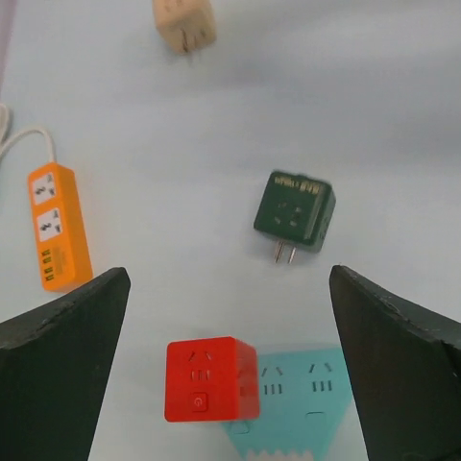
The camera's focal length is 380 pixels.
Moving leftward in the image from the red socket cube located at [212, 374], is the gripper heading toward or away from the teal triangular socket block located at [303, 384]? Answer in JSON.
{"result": "away from"}

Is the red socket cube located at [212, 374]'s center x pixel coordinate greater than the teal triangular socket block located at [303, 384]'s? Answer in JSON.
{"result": "no"}

